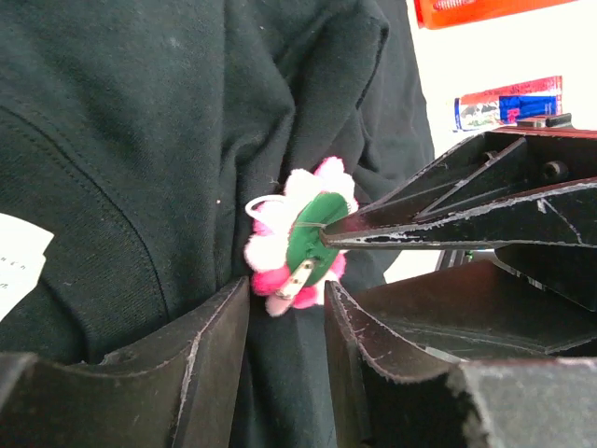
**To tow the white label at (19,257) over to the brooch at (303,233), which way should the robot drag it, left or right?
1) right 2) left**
1)

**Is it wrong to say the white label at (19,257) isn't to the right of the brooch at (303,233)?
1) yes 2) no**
2)

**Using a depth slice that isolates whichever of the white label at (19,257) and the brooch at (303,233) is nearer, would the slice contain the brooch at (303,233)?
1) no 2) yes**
1)

